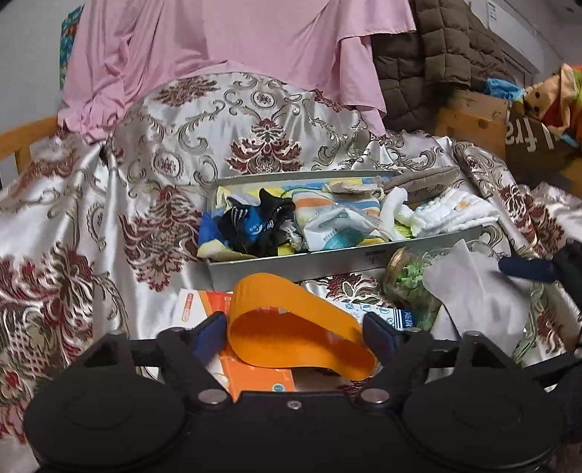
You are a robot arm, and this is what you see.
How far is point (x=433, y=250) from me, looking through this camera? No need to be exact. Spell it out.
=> twenty-seven centimetres
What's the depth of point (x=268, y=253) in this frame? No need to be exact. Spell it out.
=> twenty-eight centimetres
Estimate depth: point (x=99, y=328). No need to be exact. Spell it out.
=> sixteen centimetres
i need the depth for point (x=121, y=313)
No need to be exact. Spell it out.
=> eighteen centimetres
